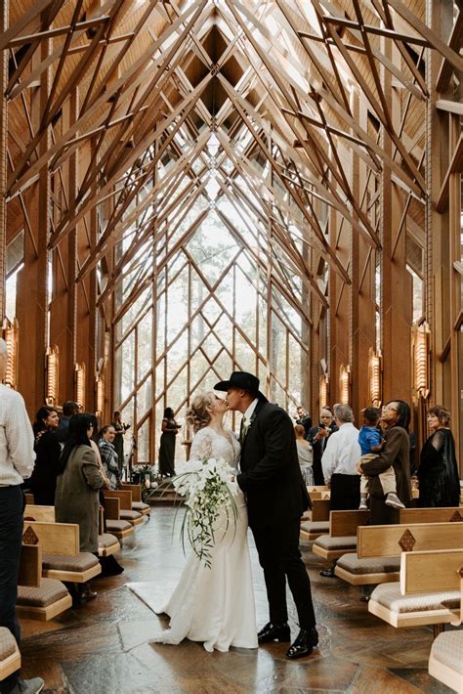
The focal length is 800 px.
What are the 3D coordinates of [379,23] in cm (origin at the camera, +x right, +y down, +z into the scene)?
(228, -497, 1230)

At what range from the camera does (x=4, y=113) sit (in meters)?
9.87

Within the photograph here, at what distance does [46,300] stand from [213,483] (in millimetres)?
7857

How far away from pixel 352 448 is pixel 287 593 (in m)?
1.42

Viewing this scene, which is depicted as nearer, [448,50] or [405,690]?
[405,690]

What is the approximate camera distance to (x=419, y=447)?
11484 millimetres

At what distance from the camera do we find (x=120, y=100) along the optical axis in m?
15.2

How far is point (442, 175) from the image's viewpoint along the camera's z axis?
9.98 m

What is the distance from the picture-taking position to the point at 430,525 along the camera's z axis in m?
4.94

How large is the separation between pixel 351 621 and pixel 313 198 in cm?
1508

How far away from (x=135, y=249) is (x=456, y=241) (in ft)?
31.4

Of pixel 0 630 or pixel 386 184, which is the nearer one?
pixel 0 630

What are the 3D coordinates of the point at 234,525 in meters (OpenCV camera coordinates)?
(0.02, 1.08, 4.86)

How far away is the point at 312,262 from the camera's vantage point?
19.0 meters

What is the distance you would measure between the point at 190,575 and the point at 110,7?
830 centimetres

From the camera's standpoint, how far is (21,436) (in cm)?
352

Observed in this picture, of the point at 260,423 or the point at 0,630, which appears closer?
the point at 0,630

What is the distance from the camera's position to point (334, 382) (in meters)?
16.3

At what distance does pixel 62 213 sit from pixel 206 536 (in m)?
10.9

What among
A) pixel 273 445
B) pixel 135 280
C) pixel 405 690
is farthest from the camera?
pixel 135 280

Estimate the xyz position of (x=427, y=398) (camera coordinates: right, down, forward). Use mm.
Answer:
(2416, 633, 9852)

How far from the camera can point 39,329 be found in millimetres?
11875

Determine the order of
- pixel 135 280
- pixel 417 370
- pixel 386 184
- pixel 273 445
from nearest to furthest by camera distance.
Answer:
pixel 273 445 → pixel 417 370 → pixel 386 184 → pixel 135 280
